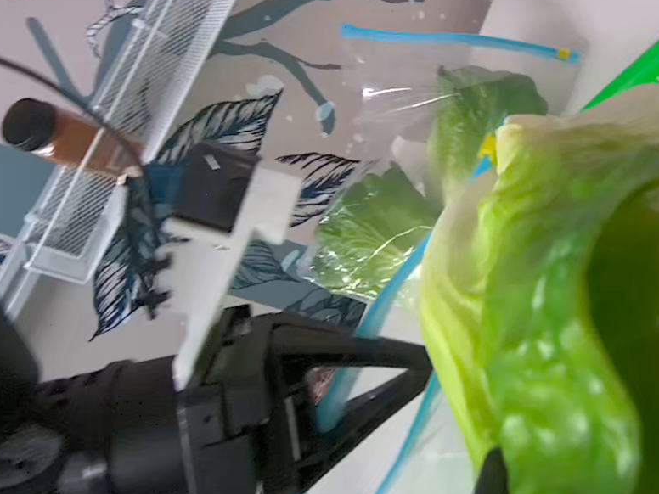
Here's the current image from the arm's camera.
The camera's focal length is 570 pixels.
- pixel x=108, y=6 distance from viewpoint: 70.7 centimetres.
- viewer distance to pixel x=384, y=360: 29.0 centimetres.
- distance camera to pixel x=17, y=41: 69.5 centimetres.
- pixel x=178, y=78 → pixel x=162, y=15 length: 6.7 centimetres.
- pixel x=80, y=103 depth from viewpoint: 72.7 centimetres.
